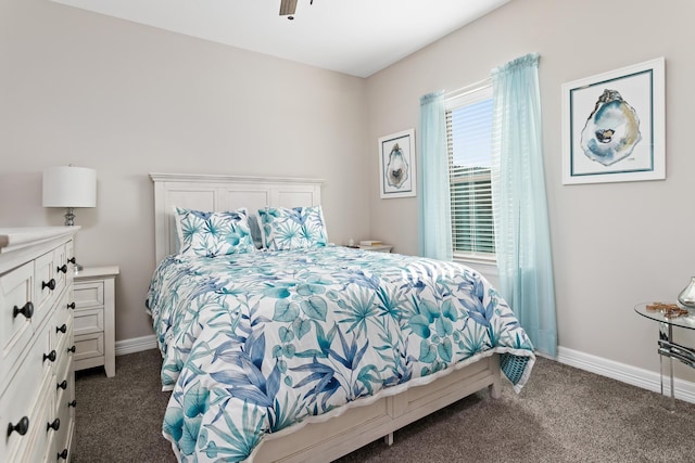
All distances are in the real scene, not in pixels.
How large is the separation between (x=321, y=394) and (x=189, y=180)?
254cm

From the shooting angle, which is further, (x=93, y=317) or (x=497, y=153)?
(x=497, y=153)

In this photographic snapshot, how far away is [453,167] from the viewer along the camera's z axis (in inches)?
138

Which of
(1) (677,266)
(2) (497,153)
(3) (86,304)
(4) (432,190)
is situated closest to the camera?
(1) (677,266)

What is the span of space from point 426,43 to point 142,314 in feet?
12.1

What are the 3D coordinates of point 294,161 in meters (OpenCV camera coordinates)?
(-0.58, -0.78, 3.94)

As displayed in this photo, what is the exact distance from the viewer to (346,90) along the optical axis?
4.34 meters

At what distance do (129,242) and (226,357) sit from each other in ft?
7.60

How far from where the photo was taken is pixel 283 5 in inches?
86.7

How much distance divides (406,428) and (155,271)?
232cm

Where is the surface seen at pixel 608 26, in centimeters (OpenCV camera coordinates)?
(170, -133, 231)

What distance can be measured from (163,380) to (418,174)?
10.0 feet

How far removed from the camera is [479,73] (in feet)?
10.3

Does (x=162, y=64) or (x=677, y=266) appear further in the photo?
(x=162, y=64)

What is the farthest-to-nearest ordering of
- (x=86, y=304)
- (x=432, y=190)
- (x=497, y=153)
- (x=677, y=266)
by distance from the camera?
(x=432, y=190), (x=497, y=153), (x=86, y=304), (x=677, y=266)

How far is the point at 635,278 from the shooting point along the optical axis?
2246 millimetres

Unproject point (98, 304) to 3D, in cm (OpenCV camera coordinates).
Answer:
(-175, 51, 251)

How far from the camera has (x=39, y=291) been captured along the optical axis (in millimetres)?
901

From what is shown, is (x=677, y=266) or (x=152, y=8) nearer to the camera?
(x=677, y=266)

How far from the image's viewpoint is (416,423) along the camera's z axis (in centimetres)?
187

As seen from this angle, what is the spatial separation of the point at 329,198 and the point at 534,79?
7.72 feet

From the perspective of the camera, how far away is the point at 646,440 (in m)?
1.68

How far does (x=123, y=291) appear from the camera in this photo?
302cm
